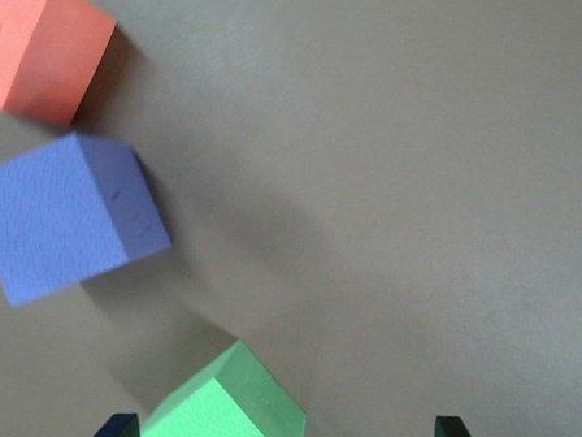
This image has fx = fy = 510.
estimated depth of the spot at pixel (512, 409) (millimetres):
275
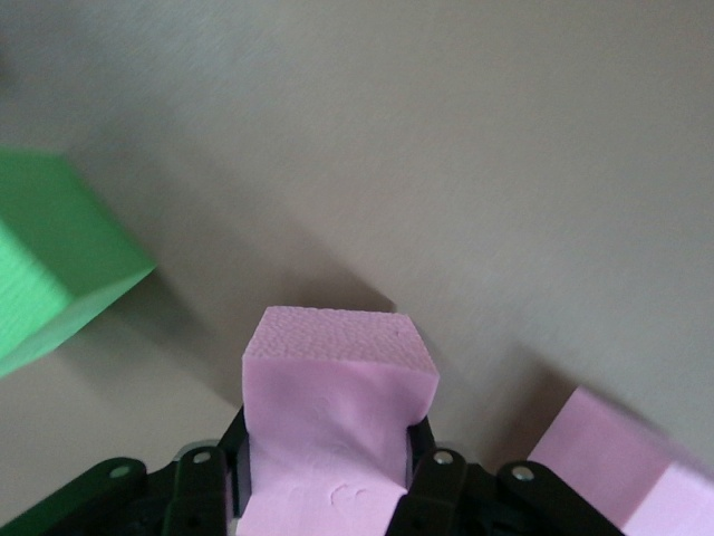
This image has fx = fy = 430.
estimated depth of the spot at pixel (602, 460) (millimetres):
174
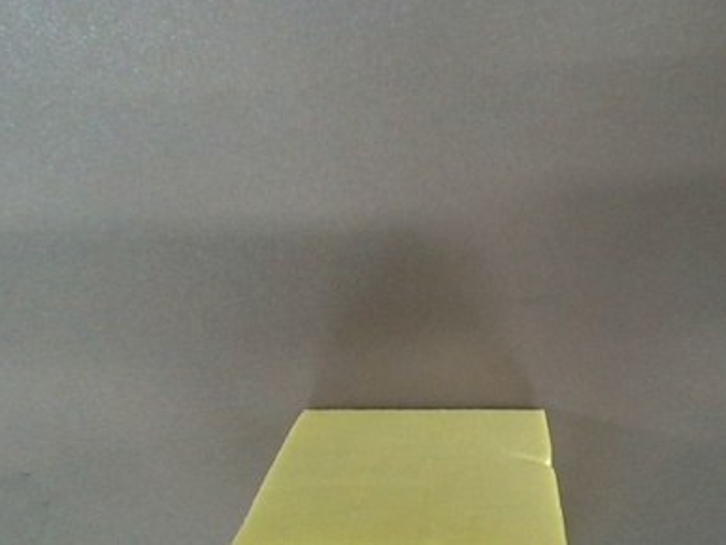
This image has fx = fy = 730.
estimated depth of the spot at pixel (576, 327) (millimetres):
170
